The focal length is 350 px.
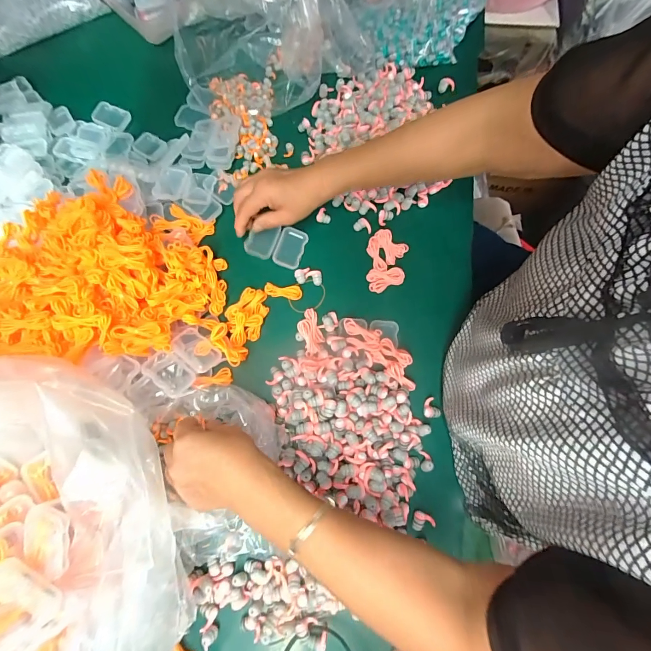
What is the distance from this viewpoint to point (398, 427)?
15.83 inches

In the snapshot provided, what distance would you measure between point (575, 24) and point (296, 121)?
61.5 centimetres

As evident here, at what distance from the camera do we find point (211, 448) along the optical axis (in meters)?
0.305

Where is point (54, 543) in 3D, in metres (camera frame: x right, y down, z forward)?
(-0.214, 0.173, 0.276)

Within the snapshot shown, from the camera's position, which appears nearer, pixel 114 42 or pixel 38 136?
pixel 38 136

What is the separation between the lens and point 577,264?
0.818 feet

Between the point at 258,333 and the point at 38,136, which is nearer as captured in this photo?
the point at 258,333

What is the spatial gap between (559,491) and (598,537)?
1.89 inches

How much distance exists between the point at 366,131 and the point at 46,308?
456mm

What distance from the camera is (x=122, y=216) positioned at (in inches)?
16.93

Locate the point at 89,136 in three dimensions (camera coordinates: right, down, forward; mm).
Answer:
(-361, -289, 535)

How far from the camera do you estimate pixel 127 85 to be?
0.685m

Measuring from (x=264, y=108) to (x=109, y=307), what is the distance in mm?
375

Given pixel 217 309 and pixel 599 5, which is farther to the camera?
pixel 599 5

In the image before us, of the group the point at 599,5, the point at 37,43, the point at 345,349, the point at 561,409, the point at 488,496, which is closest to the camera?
the point at 561,409

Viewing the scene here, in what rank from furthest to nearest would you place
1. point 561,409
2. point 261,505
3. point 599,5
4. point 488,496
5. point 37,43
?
1. point 599,5
2. point 37,43
3. point 488,496
4. point 261,505
5. point 561,409

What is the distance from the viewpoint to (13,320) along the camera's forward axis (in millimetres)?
356

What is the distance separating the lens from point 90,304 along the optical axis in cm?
36.4

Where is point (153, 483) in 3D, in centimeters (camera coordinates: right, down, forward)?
(-15.4, 14.1, 31.1)

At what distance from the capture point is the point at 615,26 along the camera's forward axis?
2.232 feet

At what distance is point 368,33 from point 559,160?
430mm

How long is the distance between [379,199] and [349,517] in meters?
0.398

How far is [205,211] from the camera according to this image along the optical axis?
0.504 m
